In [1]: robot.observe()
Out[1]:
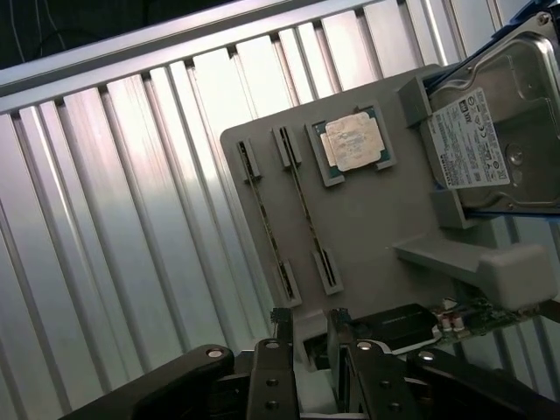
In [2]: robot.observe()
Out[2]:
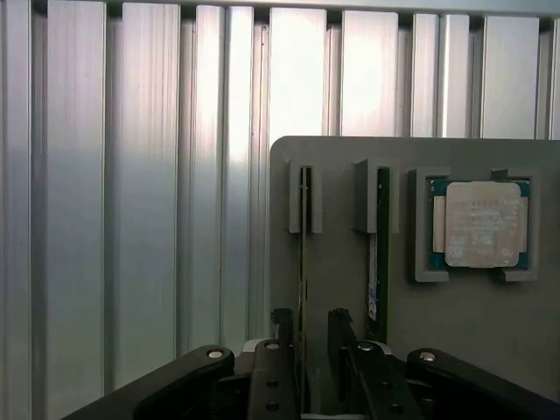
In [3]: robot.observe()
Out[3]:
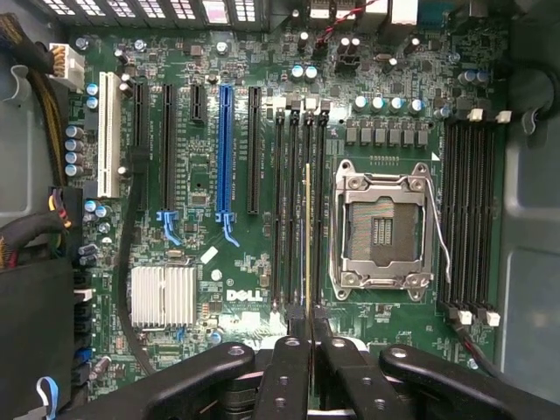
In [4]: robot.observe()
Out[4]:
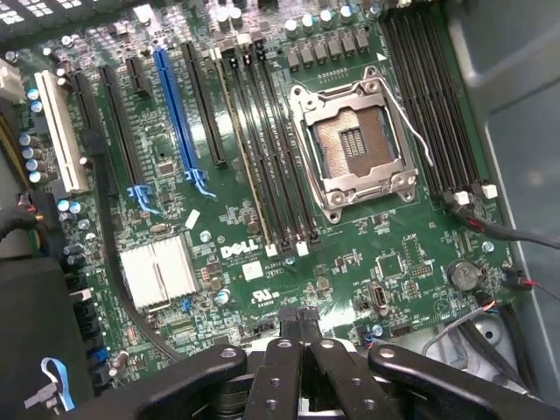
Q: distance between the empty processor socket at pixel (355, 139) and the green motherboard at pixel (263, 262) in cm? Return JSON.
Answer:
{"estimate_cm": 11.0}
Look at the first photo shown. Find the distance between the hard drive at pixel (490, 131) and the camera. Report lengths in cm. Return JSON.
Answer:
{"estimate_cm": 21.1}
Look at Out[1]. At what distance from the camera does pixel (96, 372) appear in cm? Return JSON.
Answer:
{"estimate_cm": 30.7}
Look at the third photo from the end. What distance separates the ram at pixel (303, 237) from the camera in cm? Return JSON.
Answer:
{"estimate_cm": 15.9}
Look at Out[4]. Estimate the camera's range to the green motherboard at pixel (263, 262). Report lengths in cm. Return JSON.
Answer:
{"estimate_cm": 24.8}
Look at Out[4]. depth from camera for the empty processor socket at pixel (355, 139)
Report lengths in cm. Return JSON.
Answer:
{"estimate_cm": 24.8}
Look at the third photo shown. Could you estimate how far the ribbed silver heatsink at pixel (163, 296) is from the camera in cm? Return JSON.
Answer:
{"estimate_cm": 24.7}
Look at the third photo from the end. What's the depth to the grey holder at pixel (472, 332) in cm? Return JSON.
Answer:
{"estimate_cm": 18.5}
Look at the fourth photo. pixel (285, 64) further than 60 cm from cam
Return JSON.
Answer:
{"estimate": false}
